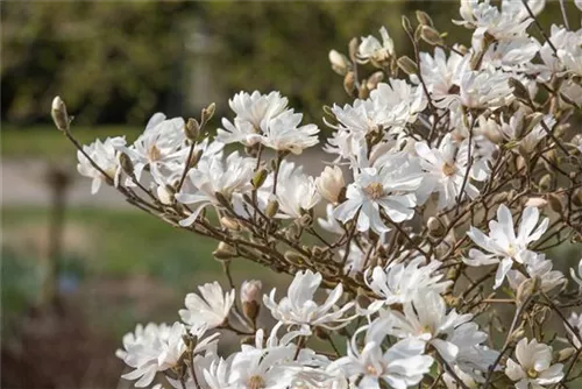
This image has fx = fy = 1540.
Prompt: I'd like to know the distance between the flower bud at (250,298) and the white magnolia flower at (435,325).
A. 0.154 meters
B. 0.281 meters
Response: B

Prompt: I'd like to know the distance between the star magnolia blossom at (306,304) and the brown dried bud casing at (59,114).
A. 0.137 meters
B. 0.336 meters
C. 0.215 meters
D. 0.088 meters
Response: B

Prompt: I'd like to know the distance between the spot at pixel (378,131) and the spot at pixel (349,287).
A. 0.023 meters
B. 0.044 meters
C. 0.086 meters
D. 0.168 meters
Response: D

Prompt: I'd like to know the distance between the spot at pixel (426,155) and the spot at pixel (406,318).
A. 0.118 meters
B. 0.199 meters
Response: B

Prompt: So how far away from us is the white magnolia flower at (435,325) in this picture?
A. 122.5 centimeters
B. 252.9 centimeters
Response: A

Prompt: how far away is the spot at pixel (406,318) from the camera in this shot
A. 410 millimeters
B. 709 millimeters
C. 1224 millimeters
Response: C

